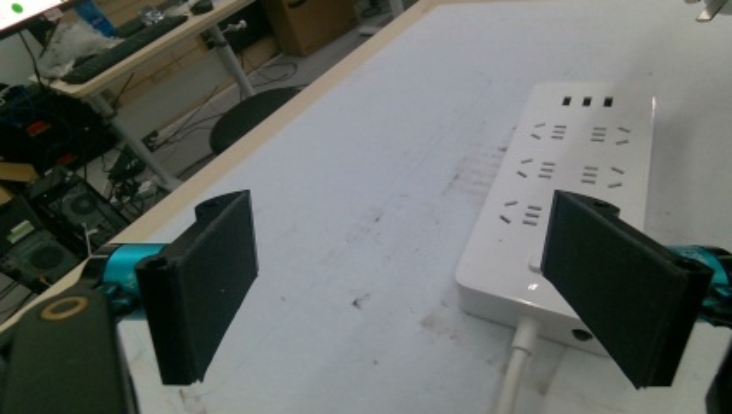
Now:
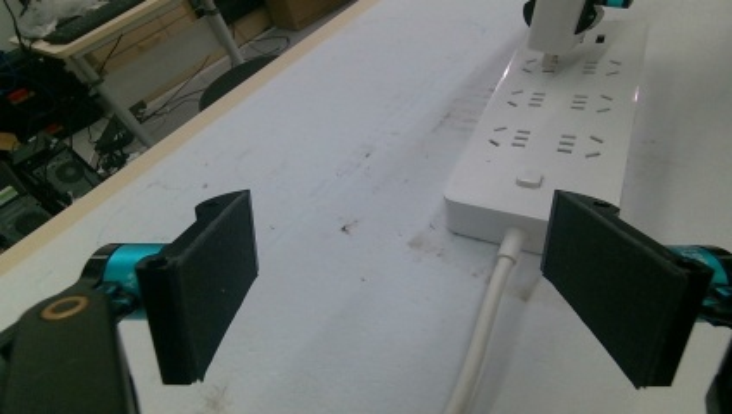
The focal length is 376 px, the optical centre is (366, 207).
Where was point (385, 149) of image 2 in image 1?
[395, 213]
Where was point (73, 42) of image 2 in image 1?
[89, 81]
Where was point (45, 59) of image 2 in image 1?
[62, 95]
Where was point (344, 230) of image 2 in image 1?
[355, 304]
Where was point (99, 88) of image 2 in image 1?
[113, 121]
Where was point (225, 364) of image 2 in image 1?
out of view
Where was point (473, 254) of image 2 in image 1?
[487, 337]
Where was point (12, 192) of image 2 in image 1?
[29, 226]
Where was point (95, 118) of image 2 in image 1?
[108, 147]
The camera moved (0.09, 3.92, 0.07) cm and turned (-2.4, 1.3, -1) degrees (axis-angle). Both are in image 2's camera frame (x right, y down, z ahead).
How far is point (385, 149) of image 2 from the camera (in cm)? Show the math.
Same point in image 1: (395, 213)
Lens distortion: small
With the camera's turn undone = (395, 213) rotated by (2.4, -1.3, 1) degrees = (386, 198)
Shift in y = 198 - 149 = 49 px
Pixels from centre = 198 - 207 = -9 px
Depth = (focal length × move down - pixels from centre × move ahead) / shift = (376 × 3.92 - (-9) × 0.07) / 49 = (1473.92 - (-0.63)) / 49 = 1474.55 / 49 = 30.1 cm
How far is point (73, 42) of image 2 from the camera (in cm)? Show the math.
Same point in image 1: (89, 81)
Lens distortion: small
With the camera's turn undone = (89, 81) rotated by (2.4, -1.3, 1) degrees = (74, 56)
Shift in y = 56 - 42 = 14 px
Pixels from centre = 56 - 207 = -151 px
Depth = (focal length × move down - pixels from centre × move ahead) / shift = (376 × 3.92 - (-151) × 0.07) / 14 = (1473.92 - (-10.57)) / 14 = 1484.49 / 14 = 106.0 cm
